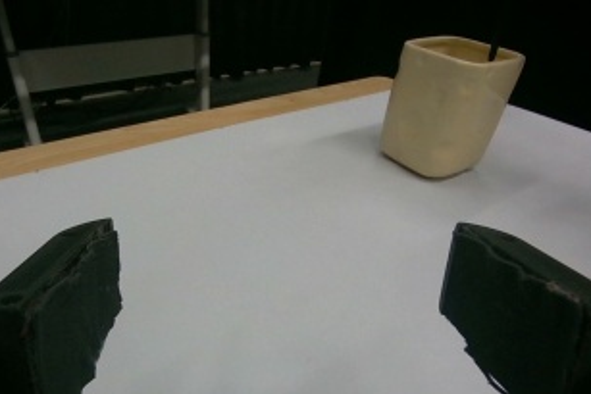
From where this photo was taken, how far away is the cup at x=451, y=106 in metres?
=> 0.35
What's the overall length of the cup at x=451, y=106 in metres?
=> 0.14
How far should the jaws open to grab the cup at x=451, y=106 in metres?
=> 0.10
